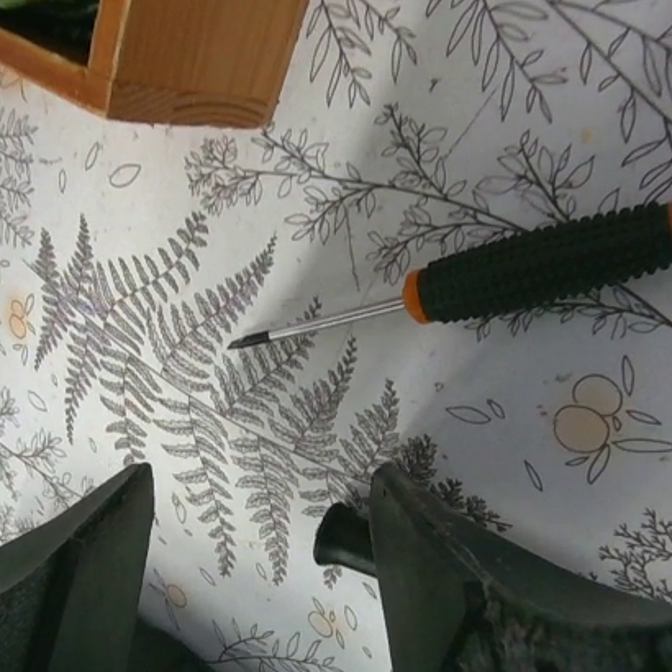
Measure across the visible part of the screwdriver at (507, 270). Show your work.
True span: about 1.3 cm
Opposite edges: (500, 240), (517, 310)
Apparent span = sqrt((517 - 500)^2 + (310 - 240)^2) = 72 px
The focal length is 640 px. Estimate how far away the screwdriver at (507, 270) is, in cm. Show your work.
Depth = focal length * true span / apparent span = 640 * 1.3 / 72 = 11.6 cm
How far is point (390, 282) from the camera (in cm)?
13.8
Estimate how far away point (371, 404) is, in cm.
14.9
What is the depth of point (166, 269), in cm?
17.4
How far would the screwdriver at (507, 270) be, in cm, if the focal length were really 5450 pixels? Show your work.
Depth = focal length * true span / apparent span = 5450 * 1.3 / 72 = 98.4 cm
